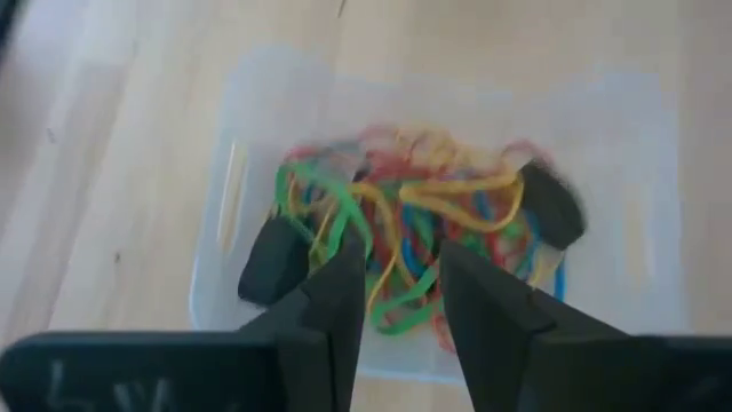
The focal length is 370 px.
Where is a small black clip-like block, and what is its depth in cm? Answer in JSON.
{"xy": [276, 269], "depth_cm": 18.4}
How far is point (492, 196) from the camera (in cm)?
21.5
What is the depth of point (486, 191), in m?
0.215
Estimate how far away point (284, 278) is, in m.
0.183
